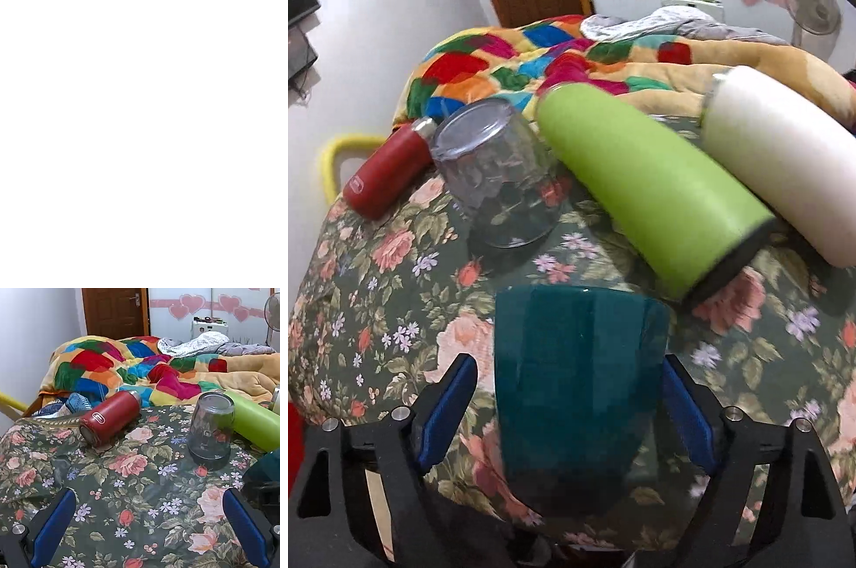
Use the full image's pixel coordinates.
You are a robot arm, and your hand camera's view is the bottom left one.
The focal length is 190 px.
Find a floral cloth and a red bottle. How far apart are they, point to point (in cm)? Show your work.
Floral cloth: pixel (118, 486), depth: about 25.8 cm
Red bottle: pixel (112, 418), depth: about 30.7 cm
Offset in the image plane: about 10.1 cm
Depth offset = 30.7 - 25.8 = 4.9 cm
Total distance = sqrt(offset in the image plane^2 + depth offset^2) = sqrt(10.1^2 + 4.9^2) = 11.2 cm
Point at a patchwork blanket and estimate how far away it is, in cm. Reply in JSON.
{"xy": [149, 368], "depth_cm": 78.6}
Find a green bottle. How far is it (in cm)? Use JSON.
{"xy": [263, 424], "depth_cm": 25.6}
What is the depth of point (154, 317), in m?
1.807
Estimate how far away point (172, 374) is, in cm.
64.4
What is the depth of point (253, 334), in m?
1.776
